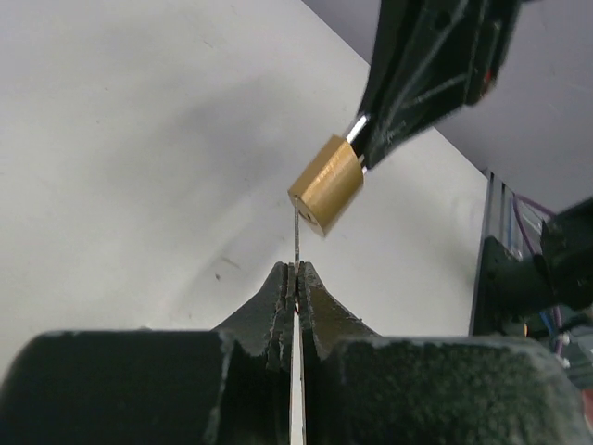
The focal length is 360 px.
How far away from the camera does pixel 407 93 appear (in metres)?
0.190

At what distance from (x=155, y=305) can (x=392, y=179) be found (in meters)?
0.330

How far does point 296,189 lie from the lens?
6.89 inches

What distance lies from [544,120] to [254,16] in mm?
492

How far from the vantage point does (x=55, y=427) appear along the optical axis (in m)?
0.030

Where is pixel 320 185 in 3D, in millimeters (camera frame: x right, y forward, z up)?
(11, 176, 19)

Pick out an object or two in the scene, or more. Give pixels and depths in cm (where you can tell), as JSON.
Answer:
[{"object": "key", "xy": [296, 236]}, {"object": "padlock", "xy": [325, 185], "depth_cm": 17.7}]

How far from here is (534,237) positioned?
0.611 meters

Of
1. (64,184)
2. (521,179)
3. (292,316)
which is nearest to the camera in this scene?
(292,316)

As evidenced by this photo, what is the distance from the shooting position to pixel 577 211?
378mm

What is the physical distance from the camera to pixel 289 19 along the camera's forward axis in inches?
21.34

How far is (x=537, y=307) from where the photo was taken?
402 mm

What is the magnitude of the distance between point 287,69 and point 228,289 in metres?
0.321

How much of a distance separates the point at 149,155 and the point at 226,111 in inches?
4.14

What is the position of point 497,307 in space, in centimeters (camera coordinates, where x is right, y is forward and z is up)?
(23.4, 42.1, -9.5)

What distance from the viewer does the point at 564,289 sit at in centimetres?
36.8

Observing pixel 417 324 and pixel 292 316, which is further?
pixel 417 324
